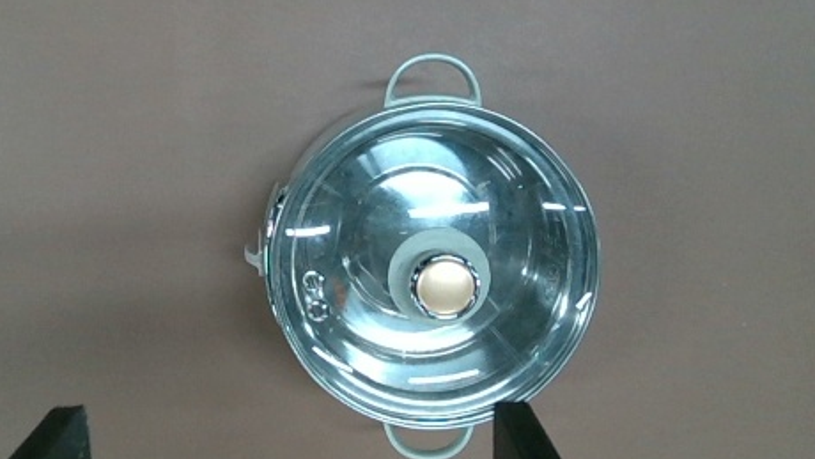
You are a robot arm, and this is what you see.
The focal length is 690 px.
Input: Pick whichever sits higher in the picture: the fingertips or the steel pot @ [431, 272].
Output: The steel pot @ [431, 272] is higher in the picture.
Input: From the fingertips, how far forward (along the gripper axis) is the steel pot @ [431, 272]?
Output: 0.283 meters or so.
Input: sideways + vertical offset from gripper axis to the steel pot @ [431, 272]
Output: Move 0.075 meters to the right and 0.043 meters down.
